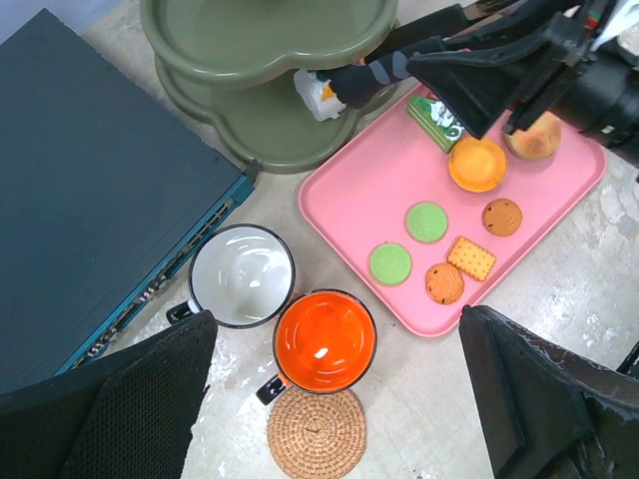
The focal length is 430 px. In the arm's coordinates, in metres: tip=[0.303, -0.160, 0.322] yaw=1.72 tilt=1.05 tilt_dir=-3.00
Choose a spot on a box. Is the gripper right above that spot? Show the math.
Box: at (58, 170)
Going straight down, the gripper lands at: (350, 331)
Gap right in the image: about -0.291 m
Gap up in the image: about 0.154 m
Image right, in the arm's axes = (cos(yaw), sin(yaw)) = (cos(1.72), sin(1.72)) = (-0.149, 0.989)
Image up, in the arm's axes = (-sin(yaw), cos(yaw)) = (-0.989, -0.149)
Move = gap right * image right + gap up * image up = -0.291 * (-0.149, 0.989) + 0.154 * (-0.989, -0.149) = (-0.109, -0.311) m
Target = tip + move = (0.303, -0.160) + (-0.109, -0.311) = (0.194, -0.471) m
Distance to move = sqrt((-0.109)^2 + (-0.311)^2) = 0.330 m
Lined up (within 0.02 m)? 0.330 >= 0.02, so no
